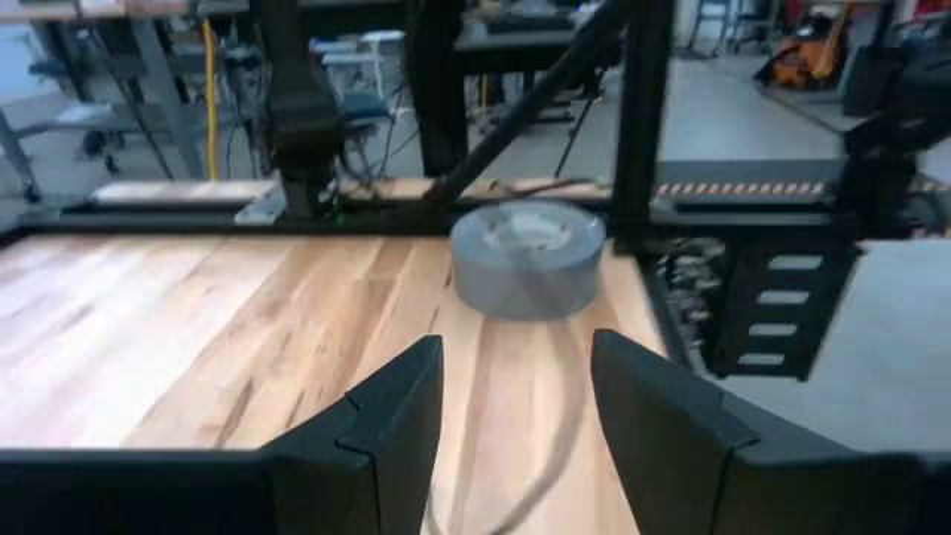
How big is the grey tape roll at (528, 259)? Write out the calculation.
Real span ≈ 12.8 cm
Edge pixels: (452, 260), (599, 260)
Span in the image = 599 - 452 = 147 px
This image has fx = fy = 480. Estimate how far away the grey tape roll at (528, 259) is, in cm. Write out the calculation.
Depth = focal length × real span / span in the image = 480 × 12.8 / 147 = 41.8 cm
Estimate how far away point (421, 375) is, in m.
0.08
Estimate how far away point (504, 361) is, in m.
0.37
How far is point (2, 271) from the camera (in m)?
0.53
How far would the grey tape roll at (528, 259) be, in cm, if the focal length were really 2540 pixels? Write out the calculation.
Depth = focal length × real span / span in the image = 2540 × 12.8 / 147 = 221.2 cm
